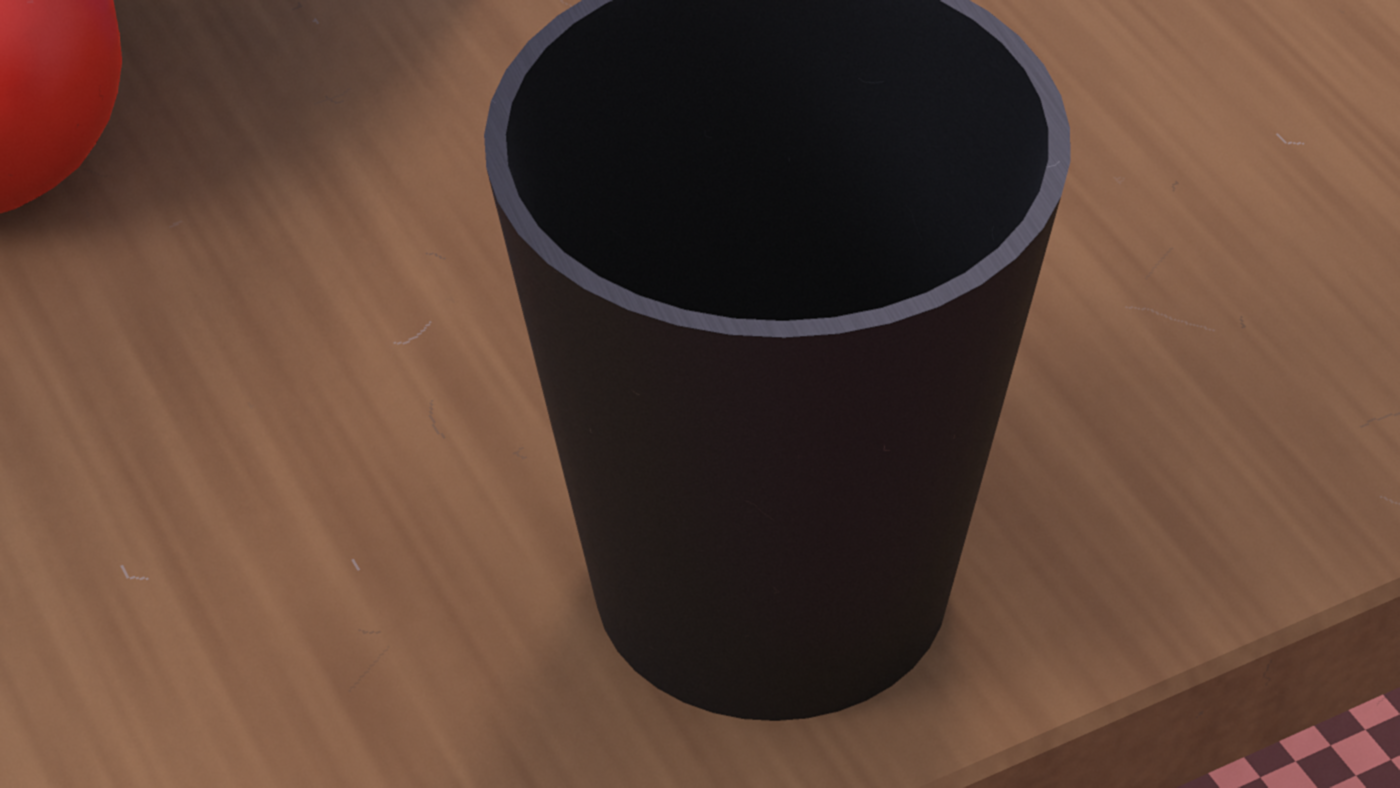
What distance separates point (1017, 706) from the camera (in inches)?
18.67

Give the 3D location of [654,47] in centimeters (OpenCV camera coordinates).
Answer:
(-0.7, -5.1, 45.4)

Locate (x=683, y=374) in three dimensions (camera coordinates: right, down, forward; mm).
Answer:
(-2, -3, 406)

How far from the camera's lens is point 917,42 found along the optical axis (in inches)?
17.75

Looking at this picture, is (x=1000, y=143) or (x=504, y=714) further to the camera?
(x=504, y=714)

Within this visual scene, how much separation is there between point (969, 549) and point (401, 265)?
11.8 cm

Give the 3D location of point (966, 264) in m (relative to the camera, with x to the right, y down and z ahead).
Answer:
(0.040, -0.020, 0.462)

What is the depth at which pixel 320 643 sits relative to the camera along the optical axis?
48.4 cm

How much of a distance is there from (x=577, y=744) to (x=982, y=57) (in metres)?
0.122

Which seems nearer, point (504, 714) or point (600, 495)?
point (600, 495)

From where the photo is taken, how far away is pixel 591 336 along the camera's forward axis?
411mm

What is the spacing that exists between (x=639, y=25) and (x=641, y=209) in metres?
0.032

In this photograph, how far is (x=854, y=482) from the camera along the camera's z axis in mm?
425

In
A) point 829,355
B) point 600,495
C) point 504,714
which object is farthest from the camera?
point 504,714

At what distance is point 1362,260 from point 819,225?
0.119 m

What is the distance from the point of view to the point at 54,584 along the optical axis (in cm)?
49.3

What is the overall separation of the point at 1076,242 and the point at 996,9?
67 mm

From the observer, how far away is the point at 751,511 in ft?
1.404

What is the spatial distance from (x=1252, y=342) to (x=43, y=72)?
0.213 m

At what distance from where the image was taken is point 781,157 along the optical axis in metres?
0.472

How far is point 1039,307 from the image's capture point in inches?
21.11

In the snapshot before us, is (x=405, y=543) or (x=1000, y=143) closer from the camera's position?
(x=1000, y=143)

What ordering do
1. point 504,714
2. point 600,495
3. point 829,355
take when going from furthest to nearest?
point 504,714 → point 600,495 → point 829,355
